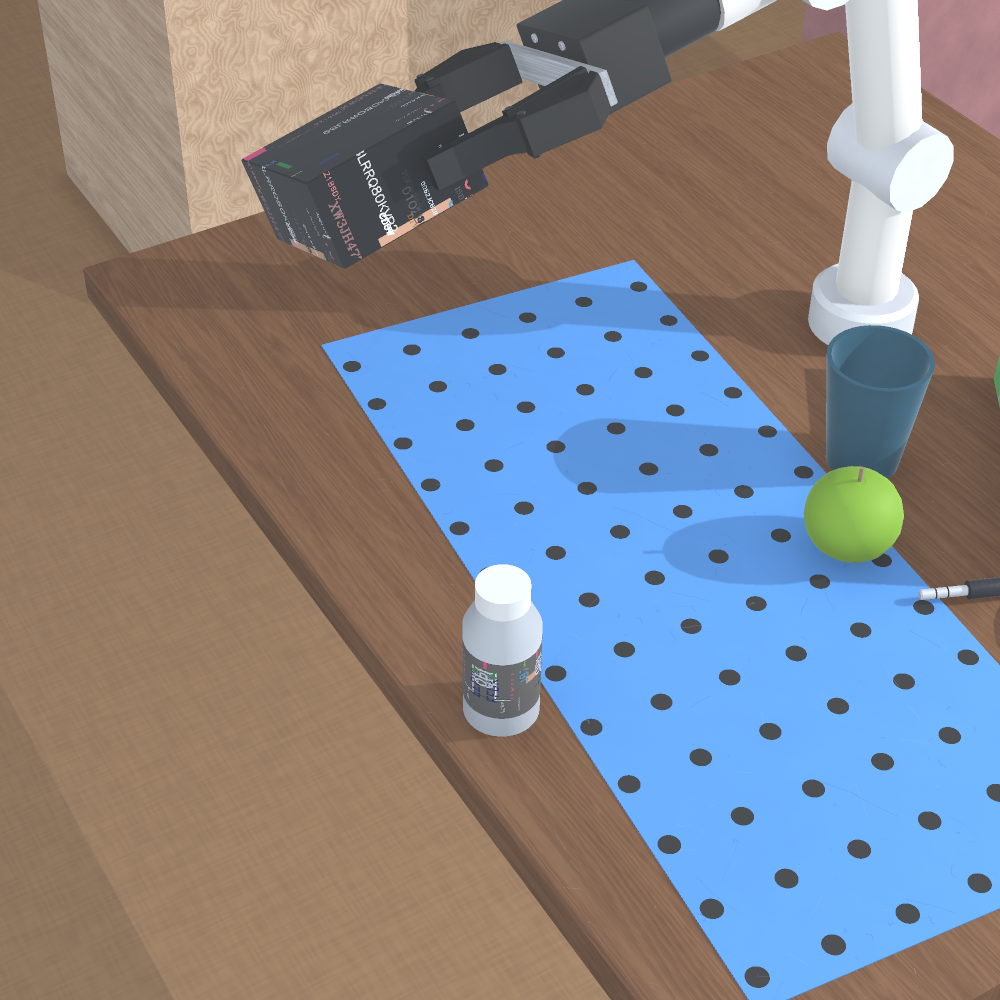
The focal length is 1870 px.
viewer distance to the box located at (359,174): 93.1 centimetres
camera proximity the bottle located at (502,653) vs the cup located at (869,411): the bottle
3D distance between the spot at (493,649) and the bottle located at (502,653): 0.5 centimetres
